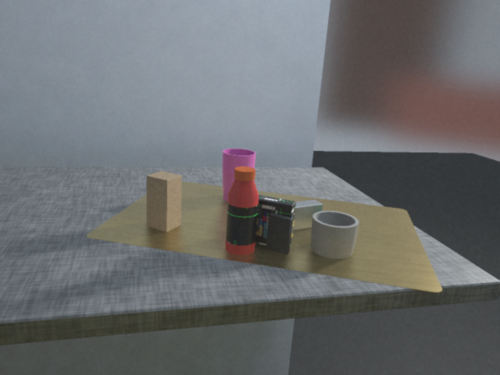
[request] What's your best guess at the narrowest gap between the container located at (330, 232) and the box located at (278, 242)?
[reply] roughly 3.7 cm
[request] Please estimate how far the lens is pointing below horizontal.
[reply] roughly 17°
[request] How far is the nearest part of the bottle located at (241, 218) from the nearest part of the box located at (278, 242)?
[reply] roughly 1.8 cm
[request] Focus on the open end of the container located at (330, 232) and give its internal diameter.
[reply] roughly 5.9 cm
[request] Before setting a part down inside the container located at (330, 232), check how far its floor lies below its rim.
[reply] roughly 4.2 cm
